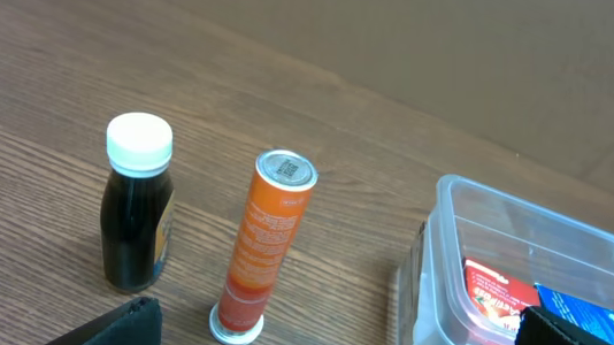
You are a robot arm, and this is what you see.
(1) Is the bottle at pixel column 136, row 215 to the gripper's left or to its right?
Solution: left
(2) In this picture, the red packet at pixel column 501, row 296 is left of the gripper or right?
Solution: right
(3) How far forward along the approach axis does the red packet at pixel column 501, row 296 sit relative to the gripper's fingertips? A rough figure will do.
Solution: about 0.16 m
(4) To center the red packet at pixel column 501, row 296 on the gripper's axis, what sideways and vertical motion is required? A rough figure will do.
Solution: right 0.13 m, then down 0.14 m
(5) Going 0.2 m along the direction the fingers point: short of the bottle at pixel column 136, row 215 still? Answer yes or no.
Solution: no
